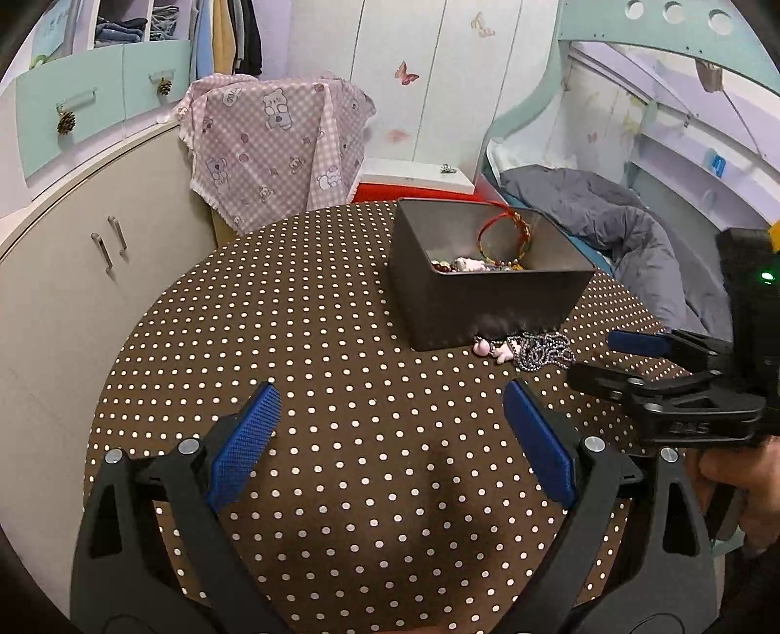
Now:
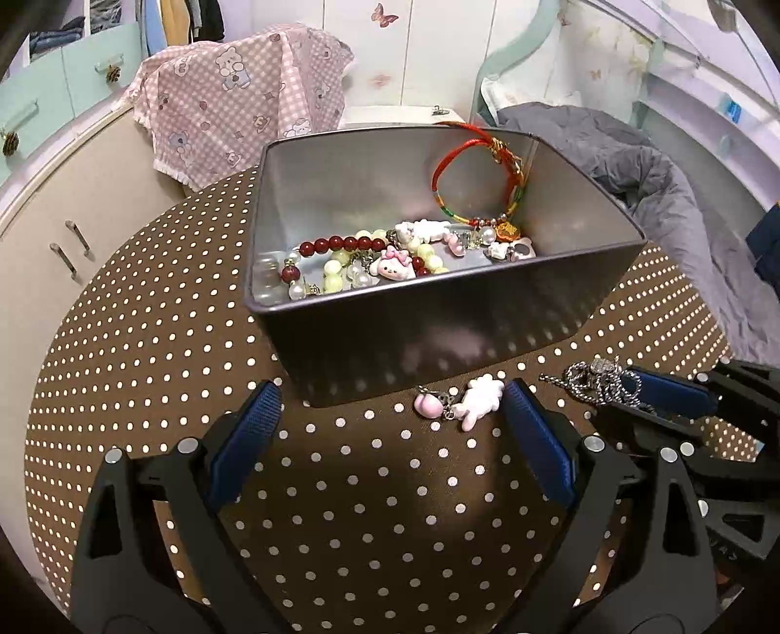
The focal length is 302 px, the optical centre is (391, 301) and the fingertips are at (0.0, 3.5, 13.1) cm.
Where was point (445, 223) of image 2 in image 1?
[481, 262]
